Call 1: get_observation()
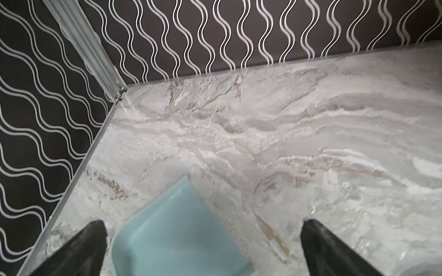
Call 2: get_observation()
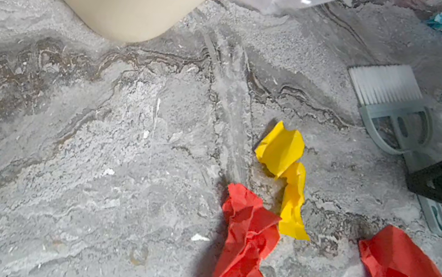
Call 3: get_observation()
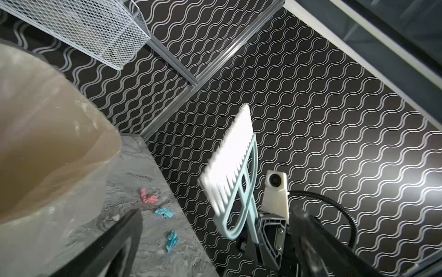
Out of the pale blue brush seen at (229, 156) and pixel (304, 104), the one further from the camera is pixel (304, 104).
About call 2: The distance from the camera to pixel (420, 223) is 45.7 cm.
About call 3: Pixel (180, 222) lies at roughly 65.3 cm from the camera.
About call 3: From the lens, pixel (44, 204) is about 14.3 cm away.
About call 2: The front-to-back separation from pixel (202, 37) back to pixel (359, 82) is 12.6 cm.
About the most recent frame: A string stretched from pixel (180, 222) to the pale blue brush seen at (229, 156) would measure 65.0 cm.
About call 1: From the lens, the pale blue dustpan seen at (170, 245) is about 24.1 cm away.
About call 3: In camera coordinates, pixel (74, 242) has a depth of 35.0 cm.
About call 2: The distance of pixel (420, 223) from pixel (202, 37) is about 28.0 cm.
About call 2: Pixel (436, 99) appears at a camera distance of 54.2 cm.
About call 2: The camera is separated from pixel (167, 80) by 29.7 cm.
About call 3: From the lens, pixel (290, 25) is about 70.1 cm away.
